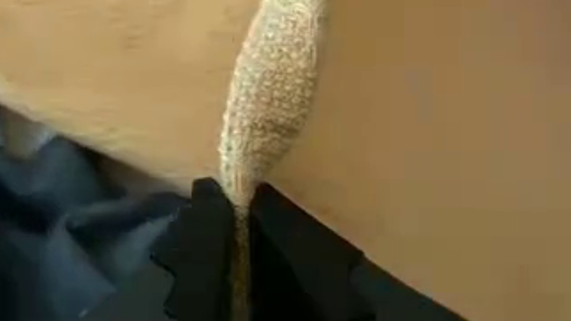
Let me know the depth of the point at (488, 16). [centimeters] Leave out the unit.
23.6
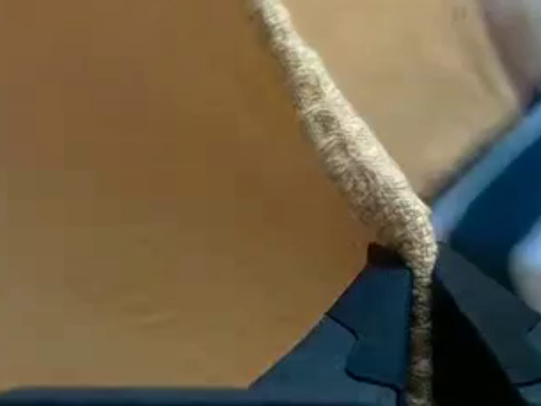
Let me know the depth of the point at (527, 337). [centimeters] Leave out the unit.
6.5
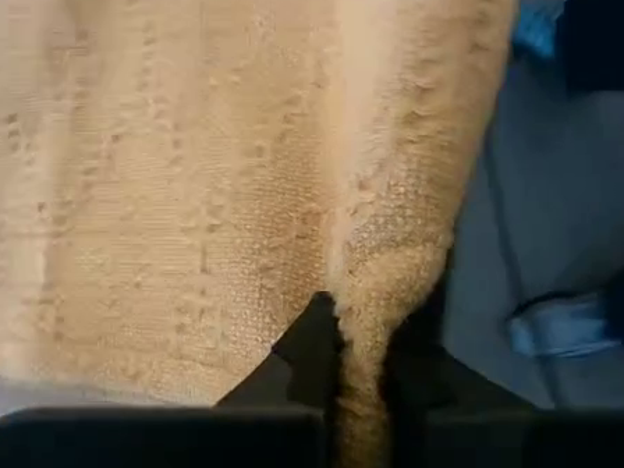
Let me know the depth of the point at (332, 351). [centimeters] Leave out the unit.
7.6
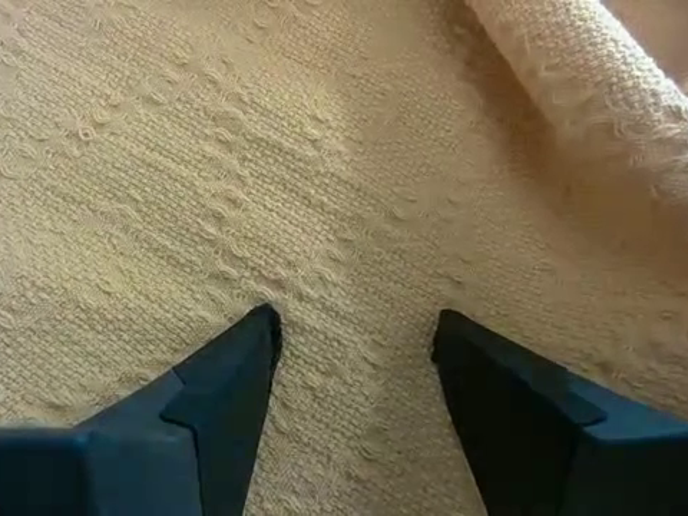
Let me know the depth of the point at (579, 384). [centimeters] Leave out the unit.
7.1
